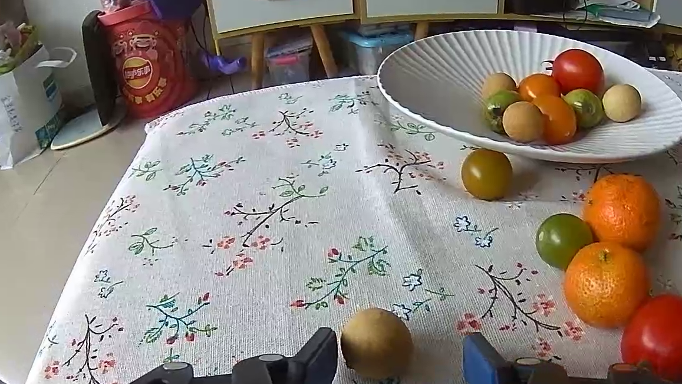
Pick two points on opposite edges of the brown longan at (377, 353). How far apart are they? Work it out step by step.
Actual size ≈ 2.6 cm
Edge pixels: (377, 308), (377, 380)
Size in the image = 380 - 308 = 72 px
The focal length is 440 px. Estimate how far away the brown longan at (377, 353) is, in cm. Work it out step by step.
Distance = focal length * actual size / size in the image = 440 * 2.6 / 72 = 15.9 cm
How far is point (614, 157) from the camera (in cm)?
18.9
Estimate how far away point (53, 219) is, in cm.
78.1
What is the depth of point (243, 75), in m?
1.15
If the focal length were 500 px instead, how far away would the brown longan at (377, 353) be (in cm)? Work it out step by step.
Distance = focal length * actual size / size in the image = 500 * 2.6 / 72 = 18.1 cm
